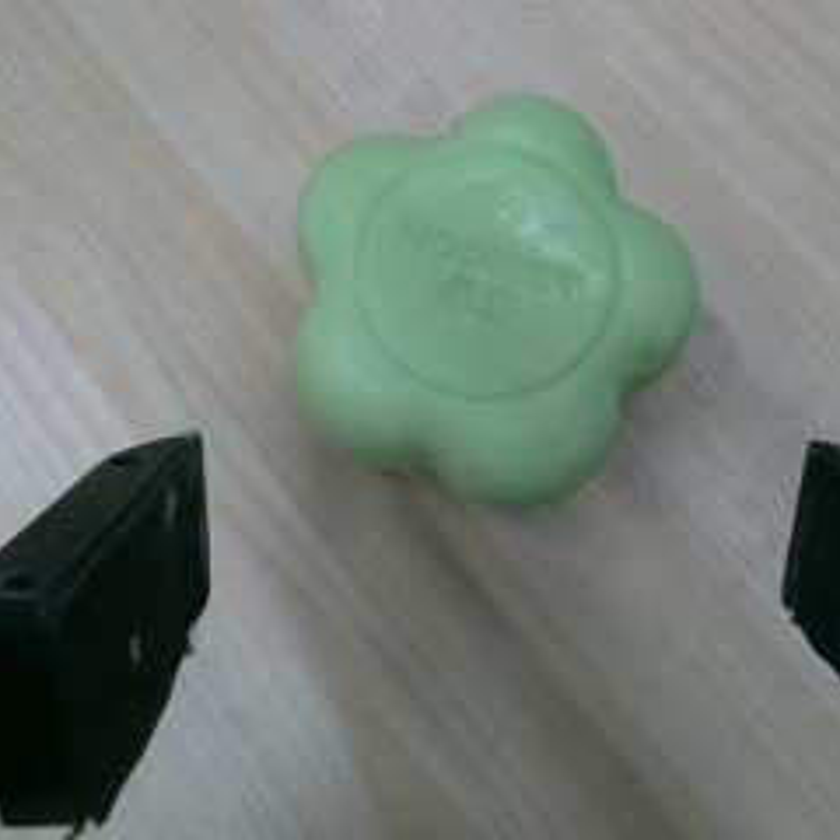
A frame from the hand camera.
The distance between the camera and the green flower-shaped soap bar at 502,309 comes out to 11.1 centimetres.
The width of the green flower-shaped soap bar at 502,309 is 5.7 centimetres.
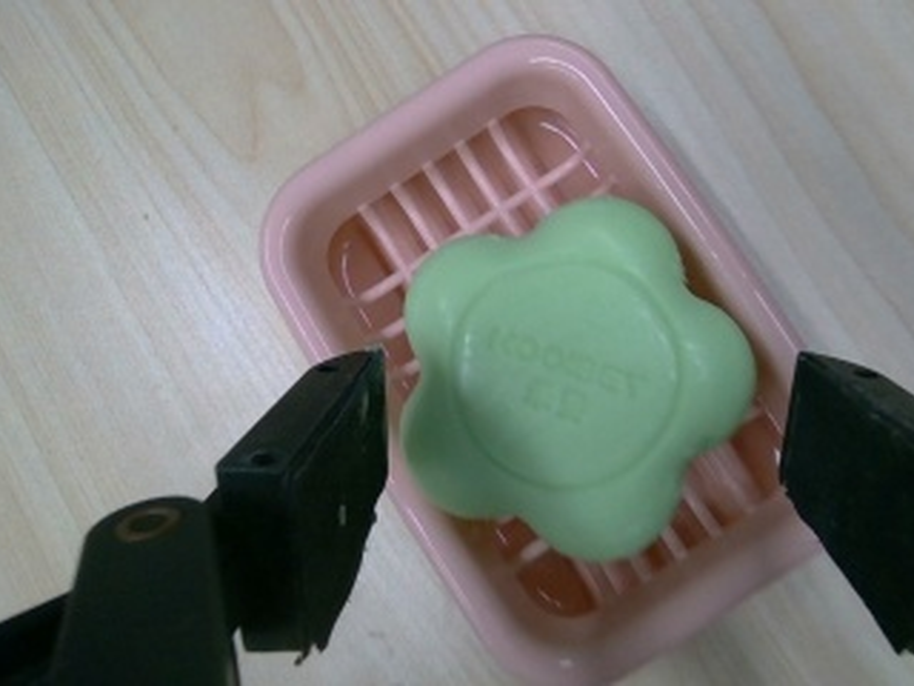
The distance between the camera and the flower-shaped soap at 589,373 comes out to 10.4 centimetres.
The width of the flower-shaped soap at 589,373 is 5.8 centimetres.
